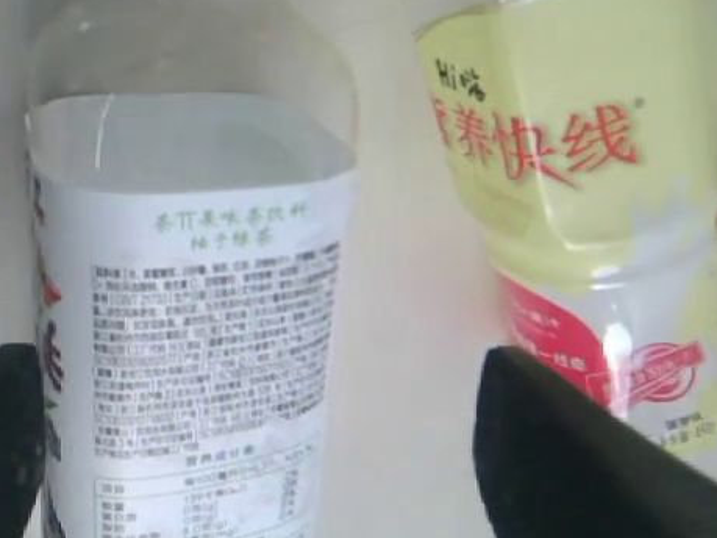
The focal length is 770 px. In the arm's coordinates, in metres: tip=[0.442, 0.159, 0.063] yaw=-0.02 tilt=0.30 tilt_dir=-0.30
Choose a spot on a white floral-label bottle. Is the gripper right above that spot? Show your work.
White floral-label bottle: at (191, 313)
Going straight down, the gripper lands at: (222, 321)
Gap right in the image ≈ -0.005 m
Gap up in the image ≈ 0.002 m
Image right, in the arm's axes = (cos(yaw), sin(yaw)) = (cos(-0.02), sin(-0.02)) = (1.000, -0.020)
Image up, in the arm's axes = (-sin(yaw), cos(yaw)) = (0.020, 1.000)
Move = gap right · image right + gap up · image up = -0.005 · (1.000, -0.020) + 0.002 · (0.020, 1.000) = (-0.005, 0.002) m
Goal = tip + move = (0.442, 0.159) + (-0.005, 0.002) = (0.437, 0.161) m
Length of the move = √((-0.005)² + 0.002²) = 0.005 m
Lined up (within 0.02 m)? 0.005 < 0.02, so yes
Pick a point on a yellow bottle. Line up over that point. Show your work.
Yellow bottle: at (574, 155)
Going straight down, the gripper lands at: (222, 321)
Gap right in the image ≈ 0.077 m
Gap up in the image ≈ 0.021 m
Image right, in the arm's axes = (cos(yaw), sin(yaw)) = (cos(-0.02), sin(-0.02)) = (1.000, -0.020)
Image up, in the arm's axes = (-sin(yaw), cos(yaw)) = (0.020, 1.000)
Move = gap right · image right + gap up · image up = 0.077 · (1.000, -0.020) + 0.021 · (0.020, 1.000) = (0.077, 0.019) m
Goal = tip + move = (0.442, 0.159) + (0.077, 0.019) = (0.519, 0.178) m
Length of the move = √(0.077² + 0.019²) = 0.079 m
Lined up to begin with (within 0.02 m)? 0.079 ≥ 0.02, so no
